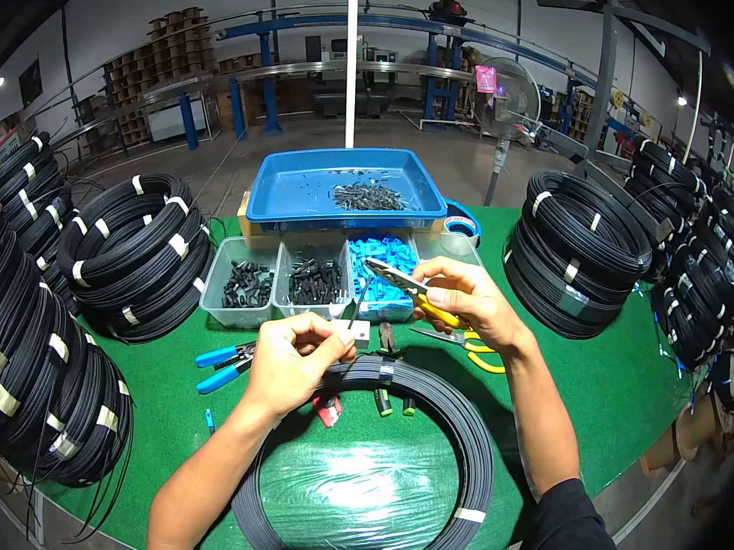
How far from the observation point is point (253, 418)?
0.700 feet

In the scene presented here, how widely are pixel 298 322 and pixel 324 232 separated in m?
0.289

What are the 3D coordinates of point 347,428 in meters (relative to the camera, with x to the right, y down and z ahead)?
(-0.023, 0.204, 0.344)

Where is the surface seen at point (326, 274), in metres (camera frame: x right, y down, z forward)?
(-0.073, -0.001, 0.515)

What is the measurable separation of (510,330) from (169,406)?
1.512 feet

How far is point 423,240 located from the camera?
0.638 metres

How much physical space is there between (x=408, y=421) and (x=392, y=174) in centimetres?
52.1

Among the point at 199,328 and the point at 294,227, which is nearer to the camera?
the point at 199,328

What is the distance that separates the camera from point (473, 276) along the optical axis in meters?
0.276

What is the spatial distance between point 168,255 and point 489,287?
0.447m

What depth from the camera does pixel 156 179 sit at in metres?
0.444

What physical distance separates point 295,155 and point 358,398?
541 millimetres

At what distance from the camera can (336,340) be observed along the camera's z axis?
0.257 meters

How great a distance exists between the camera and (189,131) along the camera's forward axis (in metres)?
2.857

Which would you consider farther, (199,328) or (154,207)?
(154,207)

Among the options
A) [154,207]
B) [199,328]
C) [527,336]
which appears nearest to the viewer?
[527,336]

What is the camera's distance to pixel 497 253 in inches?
24.47

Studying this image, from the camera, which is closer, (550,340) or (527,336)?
(527,336)

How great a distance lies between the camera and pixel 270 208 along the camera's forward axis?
20.36 inches

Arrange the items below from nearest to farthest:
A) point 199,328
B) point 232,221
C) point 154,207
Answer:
point 199,328, point 154,207, point 232,221

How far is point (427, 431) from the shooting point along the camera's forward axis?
344 mm

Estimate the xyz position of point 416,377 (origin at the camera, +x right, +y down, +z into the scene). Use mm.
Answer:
(66, 132, 352)

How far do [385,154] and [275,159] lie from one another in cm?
26.3
